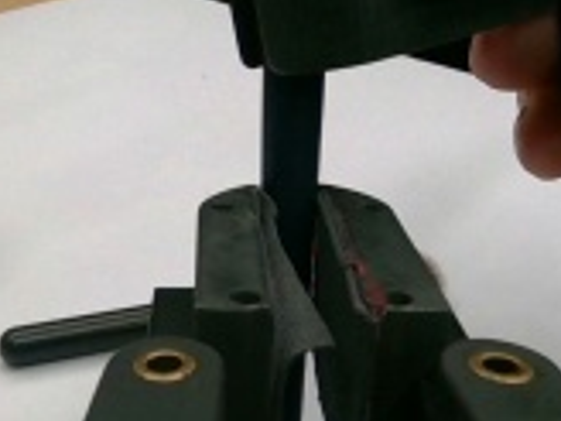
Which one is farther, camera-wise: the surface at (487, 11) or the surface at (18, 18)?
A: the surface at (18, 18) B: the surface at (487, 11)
A
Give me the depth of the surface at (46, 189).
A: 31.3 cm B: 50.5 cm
A
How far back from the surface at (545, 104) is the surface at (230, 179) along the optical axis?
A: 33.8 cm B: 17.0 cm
B
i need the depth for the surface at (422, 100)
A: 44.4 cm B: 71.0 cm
A
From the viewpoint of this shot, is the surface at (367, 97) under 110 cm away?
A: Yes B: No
A
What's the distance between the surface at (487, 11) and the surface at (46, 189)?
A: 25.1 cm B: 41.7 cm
A
